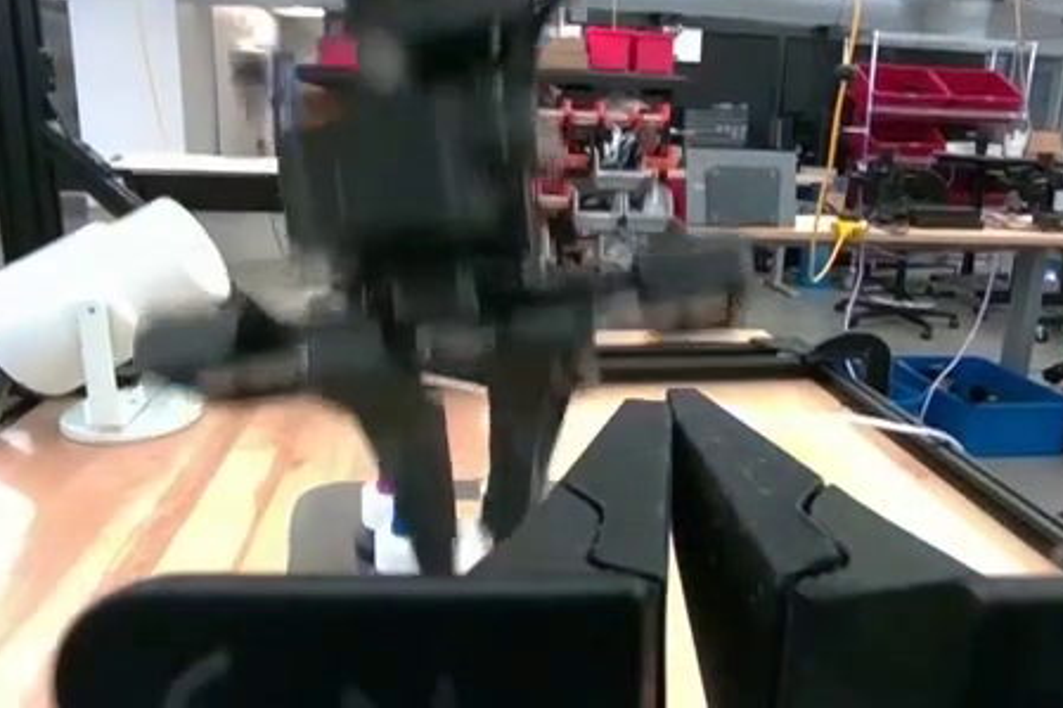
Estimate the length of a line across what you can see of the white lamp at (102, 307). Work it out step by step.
Physical size ≈ 16.7 cm
Edge pixels: (68, 237), (166, 434)
Apparent size = √((166 - 68)² + (434 - 237)²) = 220 px
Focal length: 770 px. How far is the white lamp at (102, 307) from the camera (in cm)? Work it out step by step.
Depth = focal length × physical size / apparent size = 770 × 16.7 / 220 = 58.5 cm
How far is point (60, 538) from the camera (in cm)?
45.7
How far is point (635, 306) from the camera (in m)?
0.235
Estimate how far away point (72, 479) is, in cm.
52.7
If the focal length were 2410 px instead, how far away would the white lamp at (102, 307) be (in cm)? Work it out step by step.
Depth = focal length × physical size / apparent size = 2410 × 16.7 / 220 = 182.9 cm
